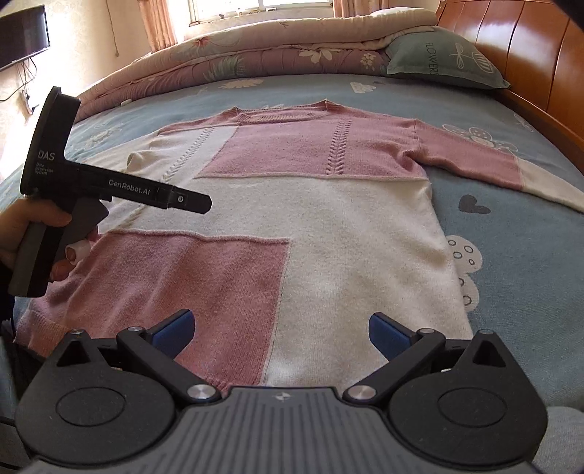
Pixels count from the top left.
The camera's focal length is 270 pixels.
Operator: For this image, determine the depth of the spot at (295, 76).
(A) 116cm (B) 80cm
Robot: B
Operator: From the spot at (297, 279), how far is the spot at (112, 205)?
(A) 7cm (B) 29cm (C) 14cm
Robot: B
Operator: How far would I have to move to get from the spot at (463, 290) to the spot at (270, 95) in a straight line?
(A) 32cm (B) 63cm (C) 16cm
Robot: B
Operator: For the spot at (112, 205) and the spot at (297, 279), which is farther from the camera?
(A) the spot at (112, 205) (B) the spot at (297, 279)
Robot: A
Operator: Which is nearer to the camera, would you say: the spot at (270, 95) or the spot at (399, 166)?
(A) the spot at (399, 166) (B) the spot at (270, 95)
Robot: A
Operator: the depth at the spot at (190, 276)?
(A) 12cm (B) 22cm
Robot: B
